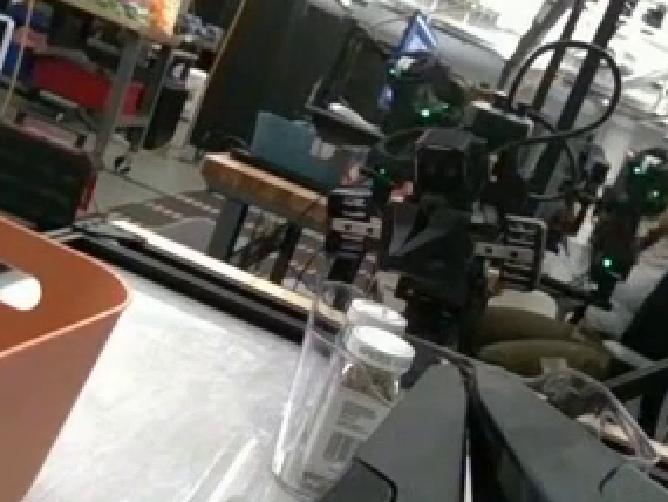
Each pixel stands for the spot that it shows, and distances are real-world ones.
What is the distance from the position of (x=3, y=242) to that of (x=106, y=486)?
5.65 inches

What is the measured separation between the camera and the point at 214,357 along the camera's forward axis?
2.149 feet

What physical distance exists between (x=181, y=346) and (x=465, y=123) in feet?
1.00

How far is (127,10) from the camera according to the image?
4439 mm

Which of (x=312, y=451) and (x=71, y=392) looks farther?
(x=312, y=451)

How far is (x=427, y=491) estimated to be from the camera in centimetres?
6.6

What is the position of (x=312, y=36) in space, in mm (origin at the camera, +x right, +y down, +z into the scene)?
(-130, -1447, 5204)

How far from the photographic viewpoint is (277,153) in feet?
6.67

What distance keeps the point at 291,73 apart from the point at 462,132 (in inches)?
189.55

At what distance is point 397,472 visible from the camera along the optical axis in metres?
0.07

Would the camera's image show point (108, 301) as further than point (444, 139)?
No

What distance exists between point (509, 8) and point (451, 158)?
4.69m

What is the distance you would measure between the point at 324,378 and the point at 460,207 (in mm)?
190

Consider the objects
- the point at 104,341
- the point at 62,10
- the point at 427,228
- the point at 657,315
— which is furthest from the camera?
the point at 62,10

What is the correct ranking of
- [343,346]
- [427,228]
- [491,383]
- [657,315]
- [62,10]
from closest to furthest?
1. [491,383]
2. [343,346]
3. [427,228]
4. [657,315]
5. [62,10]

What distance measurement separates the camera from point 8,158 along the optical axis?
3534 mm

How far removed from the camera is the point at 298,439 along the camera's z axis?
0.52 metres

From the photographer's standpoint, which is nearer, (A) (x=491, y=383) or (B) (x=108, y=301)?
(A) (x=491, y=383)

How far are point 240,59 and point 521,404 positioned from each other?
5431 mm

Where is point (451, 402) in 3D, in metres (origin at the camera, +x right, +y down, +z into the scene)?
(0.014, 0.018, 0.088)

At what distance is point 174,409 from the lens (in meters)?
0.54

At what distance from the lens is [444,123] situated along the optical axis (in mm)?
637

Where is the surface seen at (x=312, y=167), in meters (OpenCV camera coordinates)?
(-0.050, -0.214, 1.985)
